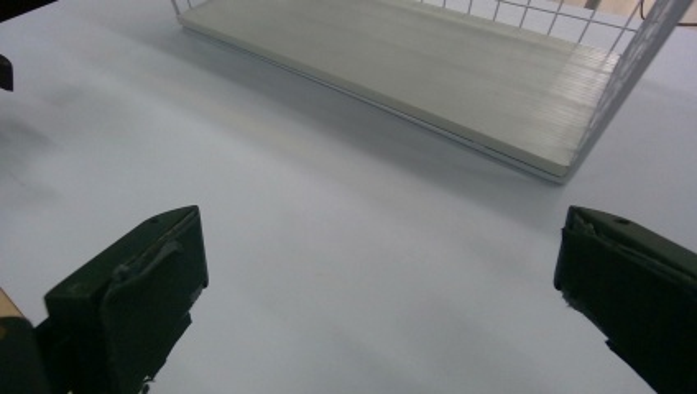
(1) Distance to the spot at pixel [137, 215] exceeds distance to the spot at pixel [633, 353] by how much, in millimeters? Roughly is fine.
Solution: around 161 mm
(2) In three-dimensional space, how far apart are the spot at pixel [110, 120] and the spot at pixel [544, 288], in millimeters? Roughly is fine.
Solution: around 336 mm
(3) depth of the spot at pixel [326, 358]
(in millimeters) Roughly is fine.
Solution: around 172 mm
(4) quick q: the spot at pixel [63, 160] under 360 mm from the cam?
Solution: yep
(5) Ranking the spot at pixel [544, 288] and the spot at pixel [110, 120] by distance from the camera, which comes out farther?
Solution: the spot at pixel [110, 120]
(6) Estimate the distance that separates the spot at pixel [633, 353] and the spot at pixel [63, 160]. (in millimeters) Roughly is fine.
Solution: around 338 mm
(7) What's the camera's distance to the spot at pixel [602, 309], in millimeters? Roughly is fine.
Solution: around 76 mm
